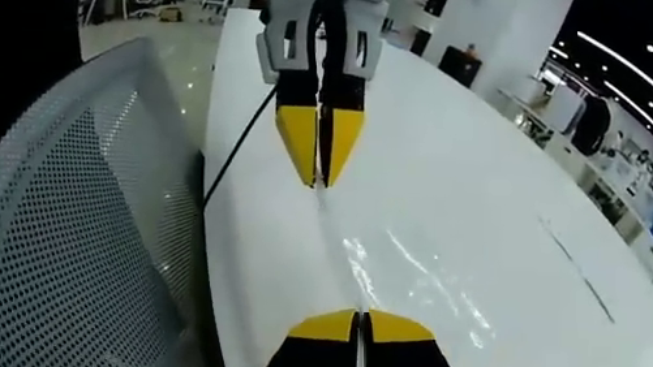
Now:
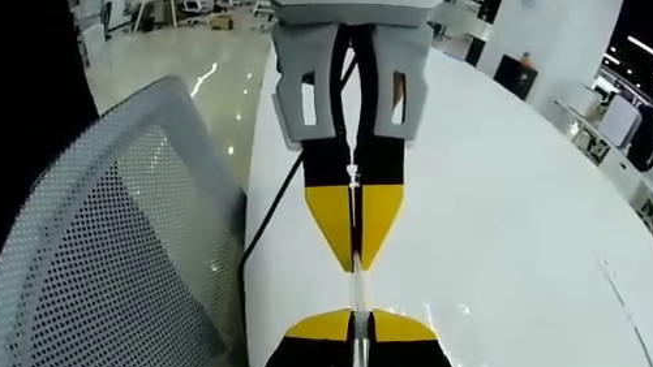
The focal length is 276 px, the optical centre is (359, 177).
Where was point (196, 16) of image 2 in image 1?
[145, 7]
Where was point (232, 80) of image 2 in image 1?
[179, 71]
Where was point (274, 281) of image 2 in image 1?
[233, 231]
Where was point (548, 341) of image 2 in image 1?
[504, 290]
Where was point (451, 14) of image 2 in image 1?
[399, 8]
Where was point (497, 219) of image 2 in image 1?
[441, 182]
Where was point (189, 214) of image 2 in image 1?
[152, 169]
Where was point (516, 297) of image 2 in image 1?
[467, 248]
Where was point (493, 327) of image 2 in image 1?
[447, 273]
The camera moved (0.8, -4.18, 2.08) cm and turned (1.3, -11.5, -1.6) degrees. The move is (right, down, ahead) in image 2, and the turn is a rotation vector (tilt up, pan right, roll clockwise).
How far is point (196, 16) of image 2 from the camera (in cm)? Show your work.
Same point in image 1: (145, 7)
Lens distortion: too large to triangulate
Depth ≈ 381.8 cm
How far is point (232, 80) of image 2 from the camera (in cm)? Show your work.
Same point in image 1: (179, 71)
Lens distortion: too large to triangulate
Depth ≈ 236.3 cm
